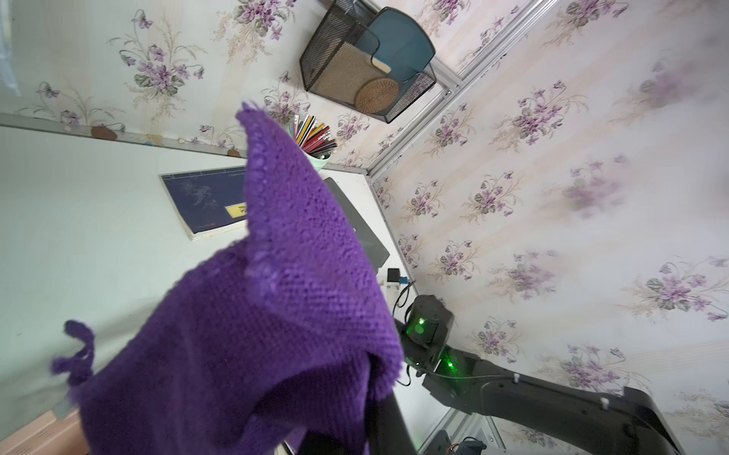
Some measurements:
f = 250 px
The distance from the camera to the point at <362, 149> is 88.3 centimeters.
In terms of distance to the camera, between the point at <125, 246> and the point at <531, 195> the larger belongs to the point at <531, 195>.
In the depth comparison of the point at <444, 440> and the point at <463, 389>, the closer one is the point at <463, 389>.
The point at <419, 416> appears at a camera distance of 60.3 centimeters.
